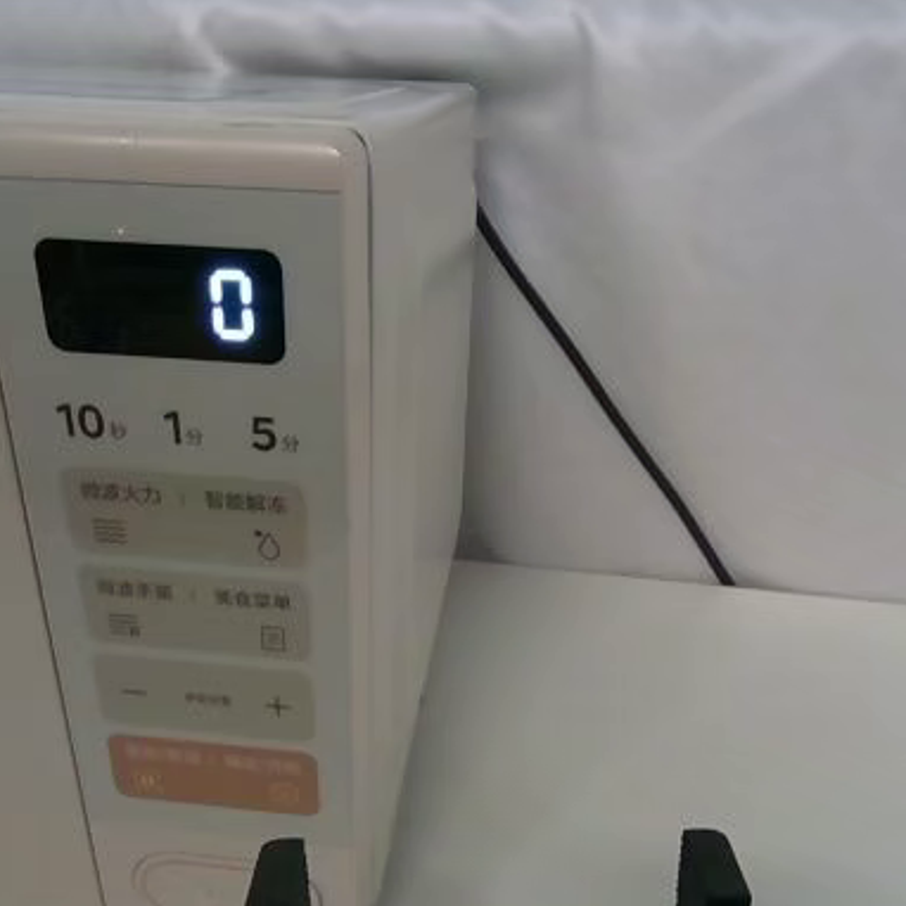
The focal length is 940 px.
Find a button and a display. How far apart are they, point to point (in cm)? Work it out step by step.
Button: at (238, 522), depth ≈ 21.7 cm
Display: at (157, 300), depth ≈ 19.4 cm
Offset in the image plane ≈ 4.7 cm
Depth offset = 21.7 - 19.4 = 2.3 cm
Straight-line distance = sqrt(offset in the image plane^2 + depth offset^2) = sqrt(4.7^2 + 2.3^2) = 5.2 cm
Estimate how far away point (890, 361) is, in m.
0.46
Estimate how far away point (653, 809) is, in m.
0.38
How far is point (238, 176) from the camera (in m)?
0.18
